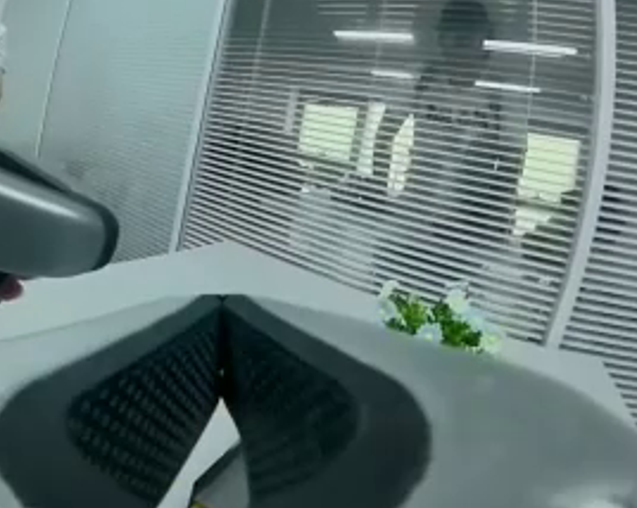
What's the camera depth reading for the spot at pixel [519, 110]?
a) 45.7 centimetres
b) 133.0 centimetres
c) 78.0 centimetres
c
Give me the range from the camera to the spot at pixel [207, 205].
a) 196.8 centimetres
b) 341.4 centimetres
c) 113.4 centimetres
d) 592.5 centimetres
c
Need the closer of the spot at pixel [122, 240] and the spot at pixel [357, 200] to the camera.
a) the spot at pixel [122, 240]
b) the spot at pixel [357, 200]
b
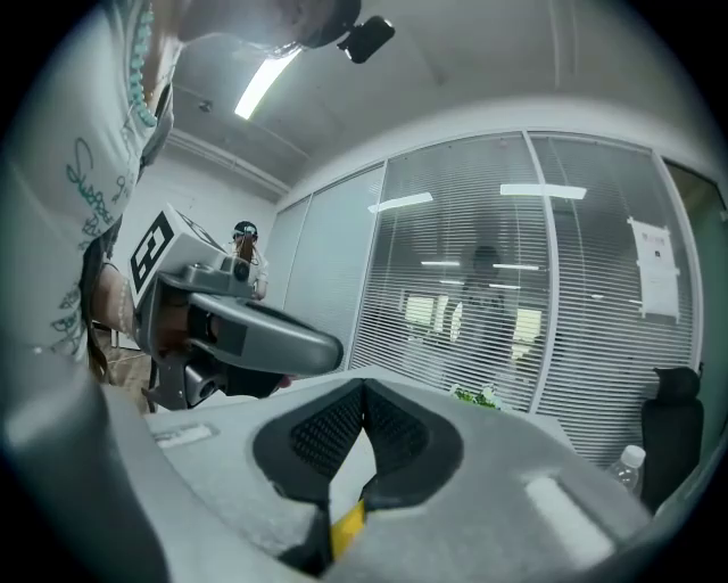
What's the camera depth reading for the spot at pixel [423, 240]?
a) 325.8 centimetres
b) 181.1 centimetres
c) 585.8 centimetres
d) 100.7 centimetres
d
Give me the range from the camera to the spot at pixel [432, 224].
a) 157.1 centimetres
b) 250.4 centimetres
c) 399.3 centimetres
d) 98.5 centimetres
d
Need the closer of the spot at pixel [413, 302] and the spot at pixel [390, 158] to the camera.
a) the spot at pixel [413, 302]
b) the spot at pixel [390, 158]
a
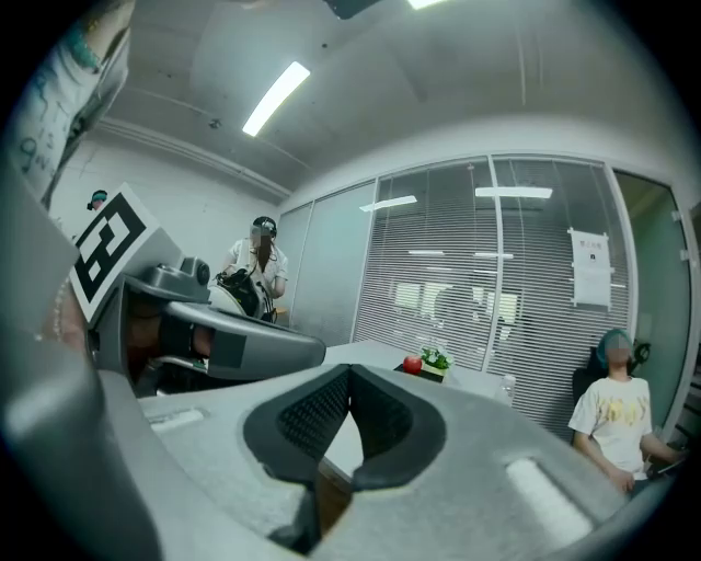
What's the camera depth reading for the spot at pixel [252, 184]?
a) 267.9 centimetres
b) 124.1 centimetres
a
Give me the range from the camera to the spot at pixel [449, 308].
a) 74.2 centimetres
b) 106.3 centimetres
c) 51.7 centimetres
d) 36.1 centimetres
b
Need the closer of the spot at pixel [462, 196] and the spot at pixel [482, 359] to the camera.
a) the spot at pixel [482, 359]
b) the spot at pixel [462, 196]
a
